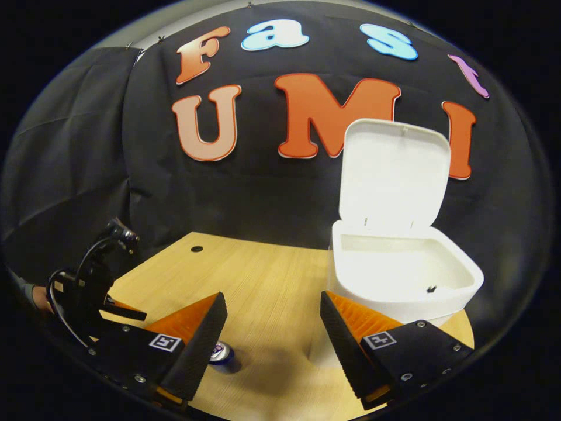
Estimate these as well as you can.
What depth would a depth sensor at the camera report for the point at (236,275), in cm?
52 cm.
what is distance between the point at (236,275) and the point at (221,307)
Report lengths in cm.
42 cm.
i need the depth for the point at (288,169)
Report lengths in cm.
54 cm.
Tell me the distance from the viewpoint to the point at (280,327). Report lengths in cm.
34 cm.
